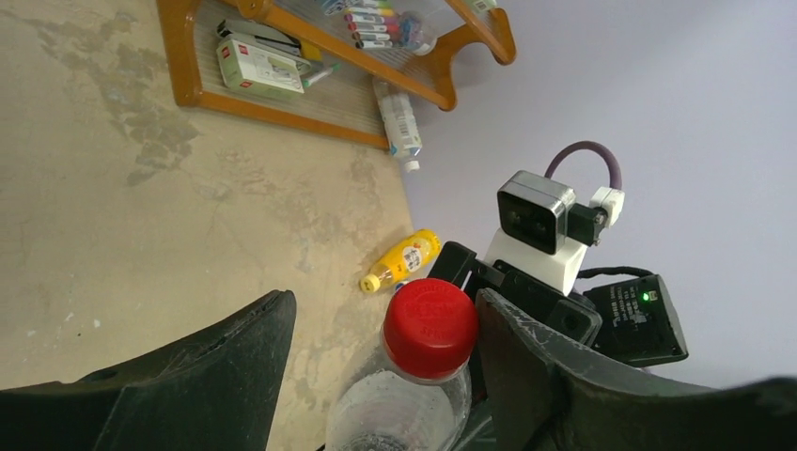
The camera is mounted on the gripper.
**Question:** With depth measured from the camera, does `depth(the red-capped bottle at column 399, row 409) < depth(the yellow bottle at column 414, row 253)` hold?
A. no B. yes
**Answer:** B. yes

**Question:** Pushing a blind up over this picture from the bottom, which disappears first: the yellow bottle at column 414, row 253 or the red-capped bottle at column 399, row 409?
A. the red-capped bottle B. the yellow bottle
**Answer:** A. the red-capped bottle

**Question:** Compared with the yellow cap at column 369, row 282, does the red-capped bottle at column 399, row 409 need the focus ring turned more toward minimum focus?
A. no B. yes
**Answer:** B. yes

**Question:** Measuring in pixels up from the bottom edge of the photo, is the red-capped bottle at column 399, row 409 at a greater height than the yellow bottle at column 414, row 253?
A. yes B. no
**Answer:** B. no

